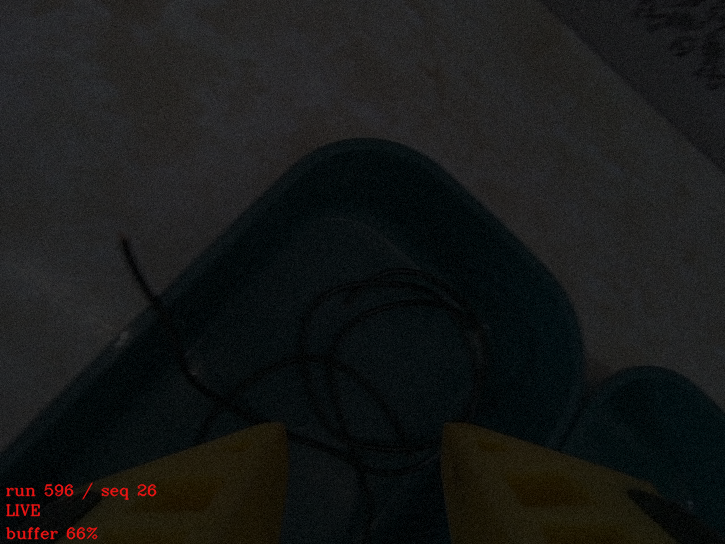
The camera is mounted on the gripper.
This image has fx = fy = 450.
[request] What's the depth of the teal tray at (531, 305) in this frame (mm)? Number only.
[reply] 219
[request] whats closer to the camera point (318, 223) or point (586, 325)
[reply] point (318, 223)
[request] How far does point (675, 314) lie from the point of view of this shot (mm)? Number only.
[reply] 310
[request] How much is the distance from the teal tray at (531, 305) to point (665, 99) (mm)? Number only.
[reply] 231
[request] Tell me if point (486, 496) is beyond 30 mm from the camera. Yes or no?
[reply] yes
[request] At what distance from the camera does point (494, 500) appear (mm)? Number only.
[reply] 62
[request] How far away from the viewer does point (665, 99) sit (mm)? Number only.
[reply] 328
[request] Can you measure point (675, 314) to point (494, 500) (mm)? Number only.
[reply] 320
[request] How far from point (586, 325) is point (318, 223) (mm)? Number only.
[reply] 185
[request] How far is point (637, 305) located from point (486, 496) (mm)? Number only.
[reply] 292
